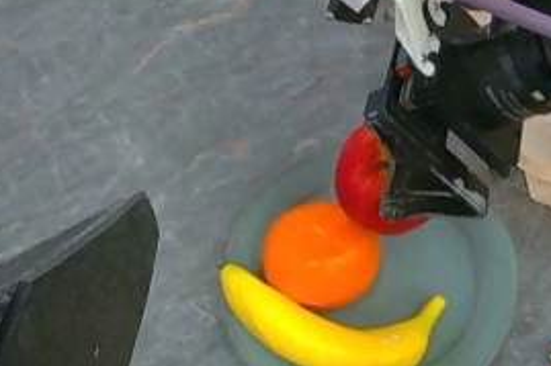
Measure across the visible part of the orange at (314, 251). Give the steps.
True size ≈ 8.3 cm
Opposite edges: (274, 223), (367, 289)
Size in the image = √((367 − 274)² + (289 − 223)²) = 114 px
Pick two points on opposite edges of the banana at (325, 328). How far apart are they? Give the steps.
True size ≈ 13.4 cm
Opposite edges: (235, 315), (426, 344)
Size in the image = √((426 − 235)² + (344 − 315)²) = 193 px
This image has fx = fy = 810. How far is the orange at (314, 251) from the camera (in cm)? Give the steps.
Depth = focal length × true size ÷ size in the image = 810 × 8.3 ÷ 114 = 59.0 cm
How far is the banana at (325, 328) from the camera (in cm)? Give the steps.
Depth = focal length × true size ÷ size in the image = 810 × 13.4 ÷ 193 = 56.2 cm
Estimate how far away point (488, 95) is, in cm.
42.9
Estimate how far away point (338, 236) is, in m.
0.574
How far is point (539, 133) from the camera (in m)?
0.601
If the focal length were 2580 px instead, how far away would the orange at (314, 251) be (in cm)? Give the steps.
Depth = focal length × true size ÷ size in the image = 2580 × 8.3 ÷ 114 = 187.8 cm
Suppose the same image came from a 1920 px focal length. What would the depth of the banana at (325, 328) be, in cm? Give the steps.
Depth = focal length × true size ÷ size in the image = 1920 × 13.4 ÷ 193 = 133.3 cm
